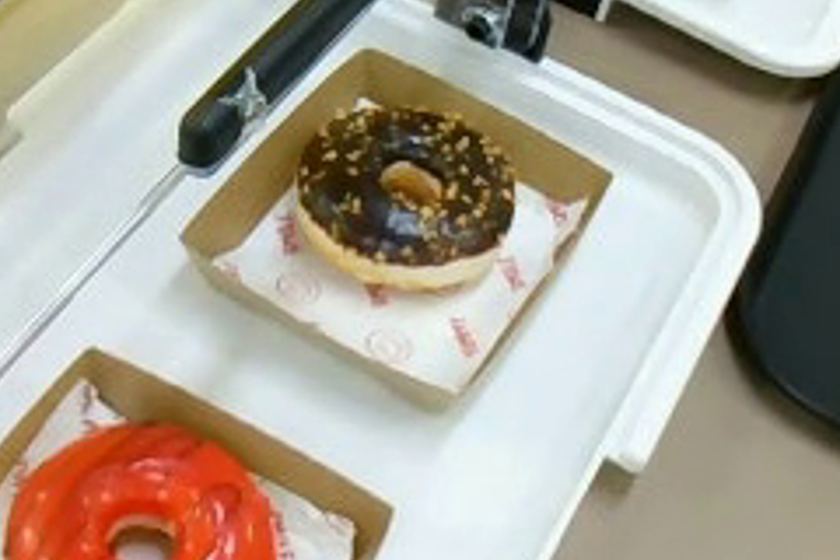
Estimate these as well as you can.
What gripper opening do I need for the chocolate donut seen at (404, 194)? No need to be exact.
9 cm
